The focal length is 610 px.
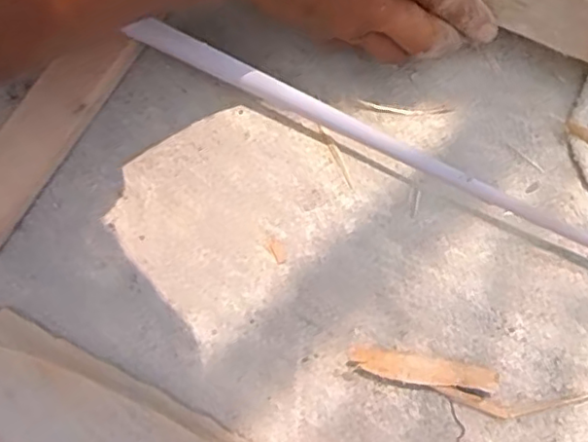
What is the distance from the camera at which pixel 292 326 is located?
0.332 m

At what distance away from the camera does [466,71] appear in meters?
0.363

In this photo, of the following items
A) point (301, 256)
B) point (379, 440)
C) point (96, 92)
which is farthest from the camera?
point (96, 92)

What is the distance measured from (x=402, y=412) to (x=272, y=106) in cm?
19.0

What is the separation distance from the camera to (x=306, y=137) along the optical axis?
0.364 metres

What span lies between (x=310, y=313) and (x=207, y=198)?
9.0 cm

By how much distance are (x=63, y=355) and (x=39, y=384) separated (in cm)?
1.7

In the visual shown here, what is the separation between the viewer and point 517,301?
1.049 feet

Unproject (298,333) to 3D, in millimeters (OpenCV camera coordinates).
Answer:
(3, 61, 331)

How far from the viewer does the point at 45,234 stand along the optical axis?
1.226ft

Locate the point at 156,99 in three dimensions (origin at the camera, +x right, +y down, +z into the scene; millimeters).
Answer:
(-80, -72, 385)

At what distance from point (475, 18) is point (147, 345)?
0.816 ft

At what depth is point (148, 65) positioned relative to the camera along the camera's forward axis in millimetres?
396

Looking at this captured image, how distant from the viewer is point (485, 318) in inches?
12.54

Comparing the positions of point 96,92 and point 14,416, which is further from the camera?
point 96,92

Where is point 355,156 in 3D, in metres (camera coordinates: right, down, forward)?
(0.036, -0.037, 0.355)

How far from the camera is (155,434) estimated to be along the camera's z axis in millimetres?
315

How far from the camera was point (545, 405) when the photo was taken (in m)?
0.300

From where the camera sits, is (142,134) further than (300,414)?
Yes

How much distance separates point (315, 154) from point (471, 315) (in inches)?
5.07

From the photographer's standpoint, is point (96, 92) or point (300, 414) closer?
point (300, 414)

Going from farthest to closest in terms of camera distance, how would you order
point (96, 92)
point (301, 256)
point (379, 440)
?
point (96, 92), point (301, 256), point (379, 440)

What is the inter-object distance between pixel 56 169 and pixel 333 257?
0.558ft
